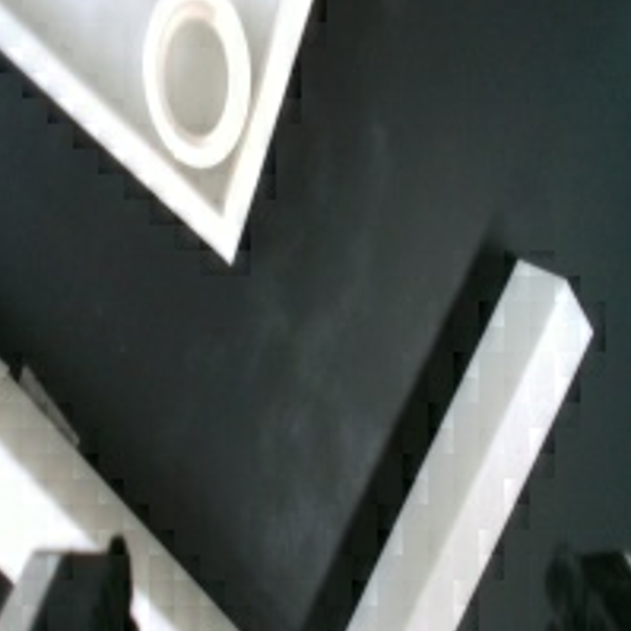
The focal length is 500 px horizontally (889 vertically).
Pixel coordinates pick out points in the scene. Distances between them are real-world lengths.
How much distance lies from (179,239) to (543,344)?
0.475ft

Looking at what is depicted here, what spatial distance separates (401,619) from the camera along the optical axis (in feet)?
0.667

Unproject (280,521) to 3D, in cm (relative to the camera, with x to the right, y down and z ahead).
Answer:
(-1.5, 4.9, 20.9)

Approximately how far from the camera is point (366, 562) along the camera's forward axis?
0.224 meters

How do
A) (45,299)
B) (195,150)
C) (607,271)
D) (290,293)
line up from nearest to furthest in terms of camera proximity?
(195,150) < (45,299) < (290,293) < (607,271)

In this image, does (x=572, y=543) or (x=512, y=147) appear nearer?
(x=512, y=147)

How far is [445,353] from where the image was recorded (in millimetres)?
223

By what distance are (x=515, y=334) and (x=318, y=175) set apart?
3.59 inches

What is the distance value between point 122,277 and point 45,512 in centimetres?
5.2

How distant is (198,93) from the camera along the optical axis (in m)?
0.173

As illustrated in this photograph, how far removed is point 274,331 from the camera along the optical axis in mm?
199

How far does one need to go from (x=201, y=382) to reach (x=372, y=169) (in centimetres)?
8.3

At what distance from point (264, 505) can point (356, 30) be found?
11.3 cm

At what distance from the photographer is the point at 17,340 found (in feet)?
0.568

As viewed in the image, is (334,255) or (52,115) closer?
(52,115)

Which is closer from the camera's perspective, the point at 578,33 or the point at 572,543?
the point at 578,33

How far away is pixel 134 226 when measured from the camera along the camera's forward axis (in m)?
0.180

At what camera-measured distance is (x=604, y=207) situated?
0.780 ft

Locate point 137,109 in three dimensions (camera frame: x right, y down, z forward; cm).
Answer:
(-6.1, -4.0, 17.0)

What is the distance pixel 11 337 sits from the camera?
17.3 centimetres

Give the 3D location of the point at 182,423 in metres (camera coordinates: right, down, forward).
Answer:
(-0.052, 0.024, 0.193)

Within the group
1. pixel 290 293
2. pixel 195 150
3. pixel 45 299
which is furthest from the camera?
pixel 290 293

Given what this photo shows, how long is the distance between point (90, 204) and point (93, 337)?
0.027 meters
